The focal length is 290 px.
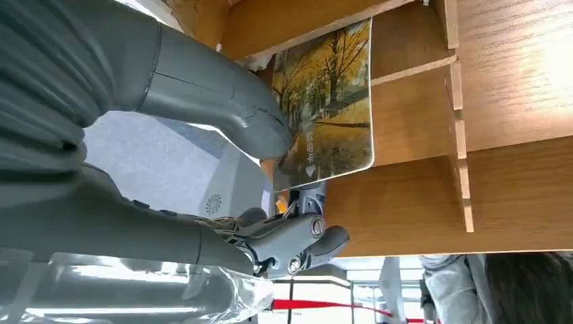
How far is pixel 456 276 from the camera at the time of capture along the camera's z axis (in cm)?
64.9

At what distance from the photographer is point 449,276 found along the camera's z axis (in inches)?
25.72

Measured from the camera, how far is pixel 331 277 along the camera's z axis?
16.576ft

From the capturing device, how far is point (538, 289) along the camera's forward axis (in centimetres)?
54.9

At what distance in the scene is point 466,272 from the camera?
0.654m

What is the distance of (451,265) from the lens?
659mm

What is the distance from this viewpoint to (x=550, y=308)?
0.530 m

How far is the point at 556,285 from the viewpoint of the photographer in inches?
21.46
